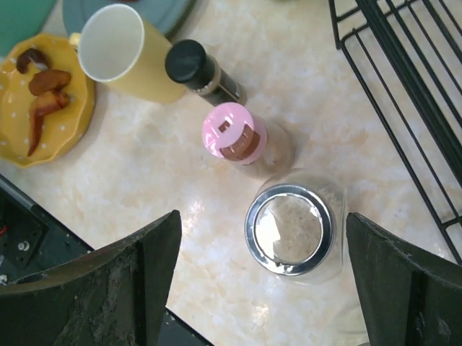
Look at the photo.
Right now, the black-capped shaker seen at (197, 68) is 18 centimeters from the gripper tips.
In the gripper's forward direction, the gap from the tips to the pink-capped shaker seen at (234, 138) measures 10 centimeters.
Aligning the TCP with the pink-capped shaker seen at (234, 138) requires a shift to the left.
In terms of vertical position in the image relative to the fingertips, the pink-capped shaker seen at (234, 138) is further up.
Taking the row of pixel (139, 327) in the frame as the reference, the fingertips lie above it.
